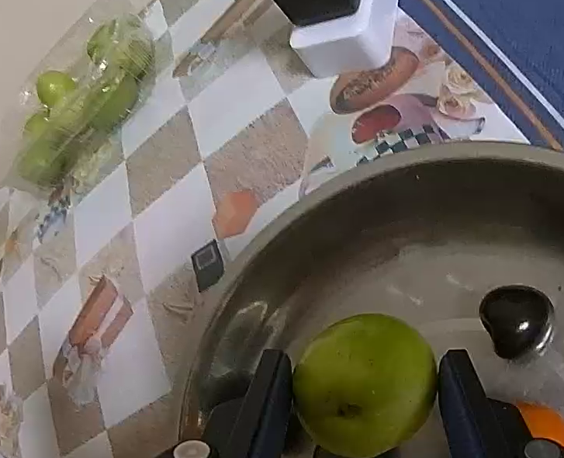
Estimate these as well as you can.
camera distance difference the spot at (524, 38) vs the spot at (257, 411) = 105 mm
the spot at (271, 173)/the spot at (343, 304) closer to camera = The spot at (343, 304)
point-to-point distance the spot at (524, 38)–the spot at (198, 220) = 206 mm
depth reading for the spot at (198, 220) = 278 mm
the spot at (415, 423) observed depth = 109 mm
